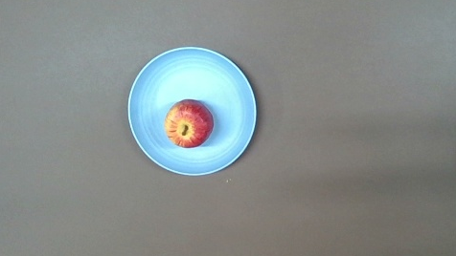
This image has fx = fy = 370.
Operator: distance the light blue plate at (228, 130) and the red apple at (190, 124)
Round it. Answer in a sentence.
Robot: The red apple lies at a distance from the light blue plate of about 0.08 m.
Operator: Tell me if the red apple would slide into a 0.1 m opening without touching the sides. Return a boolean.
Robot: True
